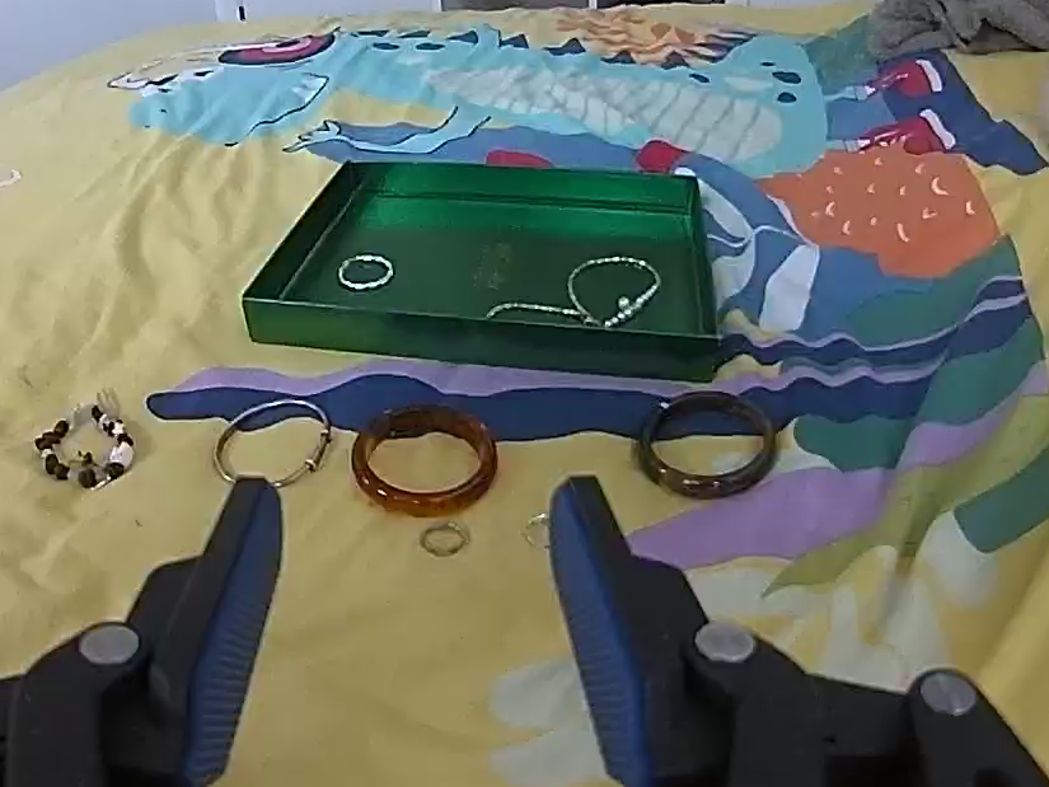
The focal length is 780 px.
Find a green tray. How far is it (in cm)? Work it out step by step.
Location: (473, 238)
Opposite edges: (279, 246), (708, 280)
Apparent size = √((708 - 279)² + (280 - 246)²) = 430 px
True size ≈ 31.2 cm
Distance = focal length × true size / apparent size = 780 × 31.2 / 430 = 56.6 cm
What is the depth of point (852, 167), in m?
0.625
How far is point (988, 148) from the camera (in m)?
0.504
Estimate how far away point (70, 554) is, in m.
0.368
